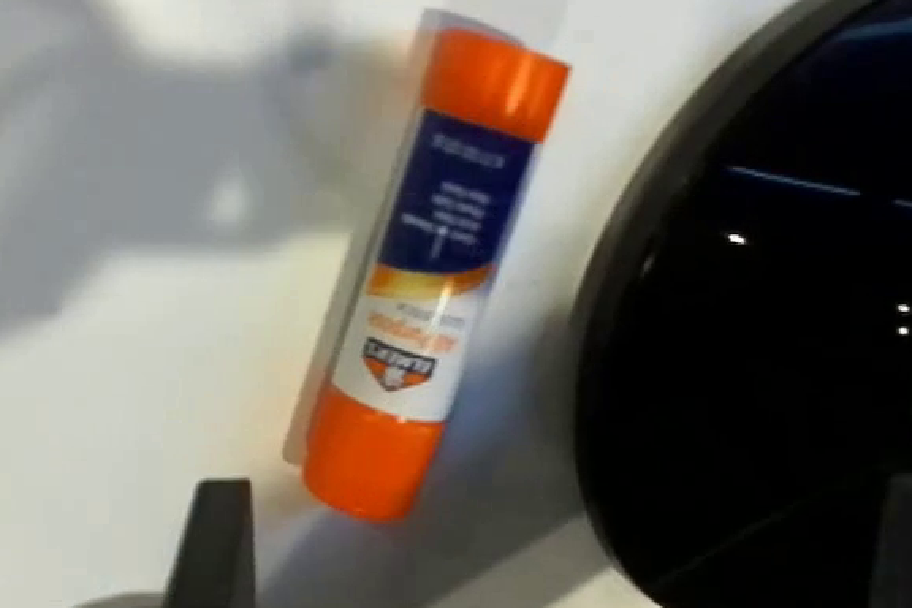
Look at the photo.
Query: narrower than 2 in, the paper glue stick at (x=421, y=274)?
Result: yes
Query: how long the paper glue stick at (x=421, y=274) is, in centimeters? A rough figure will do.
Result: Approximately 10 cm.
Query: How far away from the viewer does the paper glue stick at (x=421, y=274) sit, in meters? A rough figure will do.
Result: 0.24 m.
